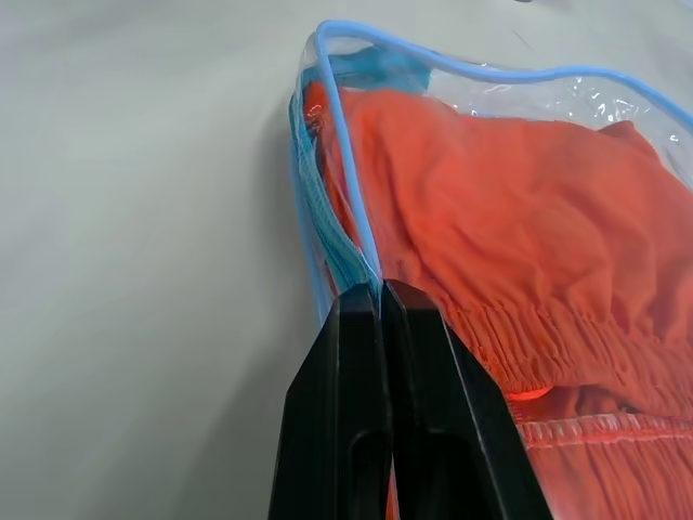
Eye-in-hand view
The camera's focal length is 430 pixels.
distance from camera to the cloth located at (x=519, y=218) in cm?
Answer: 15
the depth at the spot at (x=426, y=322) in cm?
Answer: 7
Please report the distance between the lens and the spot at (x=336, y=332). Answer in cm.
Answer: 7
Find the distance between the spot at (x=583, y=424) and the camera. Answer in cm.
Answer: 11
